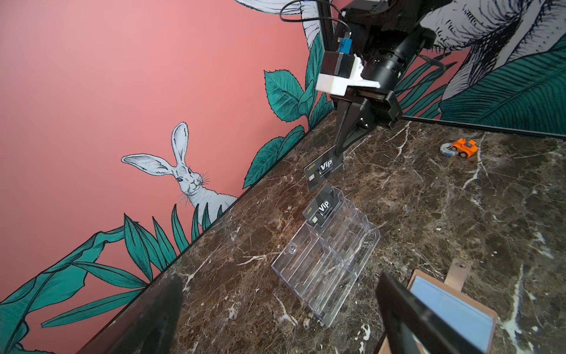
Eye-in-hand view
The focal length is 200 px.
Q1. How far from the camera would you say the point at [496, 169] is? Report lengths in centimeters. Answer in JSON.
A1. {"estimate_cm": 43.3}

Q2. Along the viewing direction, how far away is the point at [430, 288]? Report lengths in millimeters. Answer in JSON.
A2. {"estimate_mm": 329}

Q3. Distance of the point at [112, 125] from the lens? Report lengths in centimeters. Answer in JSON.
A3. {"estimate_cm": 43.3}

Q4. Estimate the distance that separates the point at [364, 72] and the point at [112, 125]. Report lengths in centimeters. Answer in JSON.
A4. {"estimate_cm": 51.3}

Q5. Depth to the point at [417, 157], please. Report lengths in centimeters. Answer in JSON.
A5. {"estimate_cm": 52.7}

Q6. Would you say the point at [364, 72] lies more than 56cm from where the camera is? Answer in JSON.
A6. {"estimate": false}

